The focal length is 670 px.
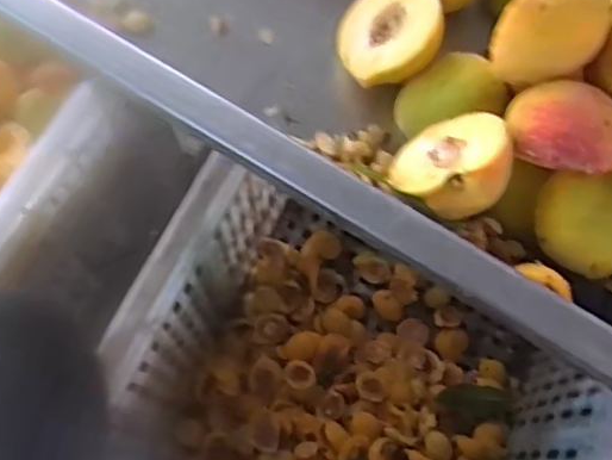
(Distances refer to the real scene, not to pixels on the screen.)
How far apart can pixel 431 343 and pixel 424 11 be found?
454mm

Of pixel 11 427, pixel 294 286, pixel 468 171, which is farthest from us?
pixel 294 286

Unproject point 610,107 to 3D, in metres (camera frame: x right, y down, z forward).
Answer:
(0.143, -0.057, 0.321)

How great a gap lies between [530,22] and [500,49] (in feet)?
0.067

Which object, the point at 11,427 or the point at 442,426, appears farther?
the point at 442,426

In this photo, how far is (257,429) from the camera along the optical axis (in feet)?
2.247

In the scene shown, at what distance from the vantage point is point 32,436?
439 mm

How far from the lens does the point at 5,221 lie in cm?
52.0

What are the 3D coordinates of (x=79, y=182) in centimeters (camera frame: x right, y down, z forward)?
(-20.5, -4.2, 59.6)

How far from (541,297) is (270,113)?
0.590 feet

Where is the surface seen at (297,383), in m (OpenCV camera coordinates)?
(-0.009, 0.160, 0.695)

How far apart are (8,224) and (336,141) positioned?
29.8 cm

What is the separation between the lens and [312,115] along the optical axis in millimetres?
391

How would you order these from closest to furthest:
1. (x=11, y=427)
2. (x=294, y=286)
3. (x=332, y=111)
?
(x=332, y=111) → (x=11, y=427) → (x=294, y=286)

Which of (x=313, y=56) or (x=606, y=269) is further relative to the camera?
(x=313, y=56)

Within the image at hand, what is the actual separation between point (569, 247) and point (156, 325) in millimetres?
309

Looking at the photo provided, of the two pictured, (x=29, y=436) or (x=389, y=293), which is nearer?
(x=29, y=436)

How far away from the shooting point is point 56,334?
45.3cm

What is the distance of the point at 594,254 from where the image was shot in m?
0.333

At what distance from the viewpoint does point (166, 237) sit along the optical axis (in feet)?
1.635

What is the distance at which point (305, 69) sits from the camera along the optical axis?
406 millimetres

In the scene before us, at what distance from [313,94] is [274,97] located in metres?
0.024

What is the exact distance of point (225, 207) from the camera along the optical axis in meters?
0.554
